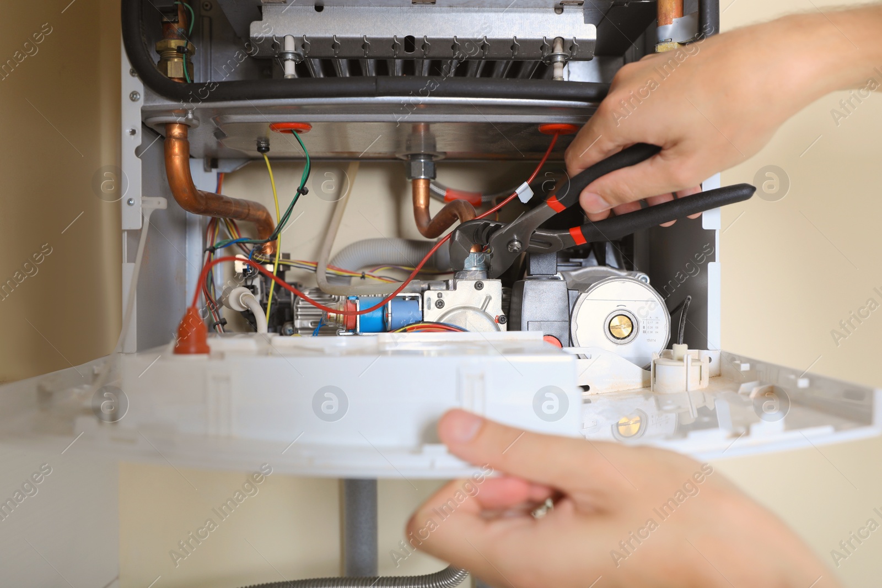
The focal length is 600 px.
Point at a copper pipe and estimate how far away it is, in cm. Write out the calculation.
Pixel: (209, 198)
Edge pixels: (165, 151), (274, 248)
Span in pixels = √((274 - 165)² + (248 - 151)²) = 146 px
Physical span ≈ 9.8 cm
Depth = focal length · physical span / span in pixels = 600 · 9.8 / 146 = 40.3 cm
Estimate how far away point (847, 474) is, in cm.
54.3
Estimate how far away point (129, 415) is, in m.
0.288
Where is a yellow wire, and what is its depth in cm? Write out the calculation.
Pixel: (278, 239)
Edge pixels: (265, 154), (269, 319)
Span in pixels = √((269 - 265)² + (319 - 154)²) = 165 px
Physical span ≈ 12.1 cm
Depth = focal length · physical span / span in pixels = 600 · 12.1 / 165 = 44.0 cm
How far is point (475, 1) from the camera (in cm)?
38.3
